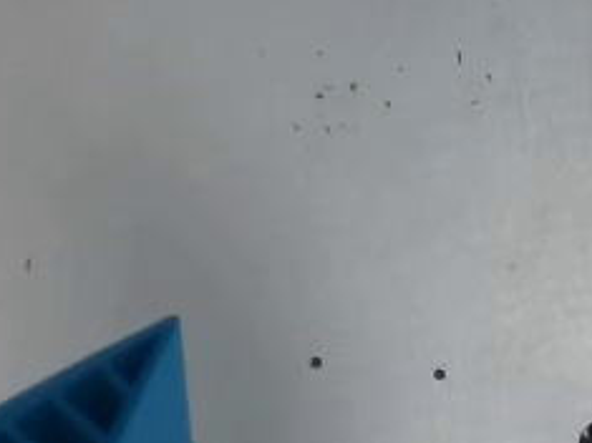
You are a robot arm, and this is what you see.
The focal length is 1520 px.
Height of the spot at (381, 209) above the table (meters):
0.000
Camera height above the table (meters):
0.396
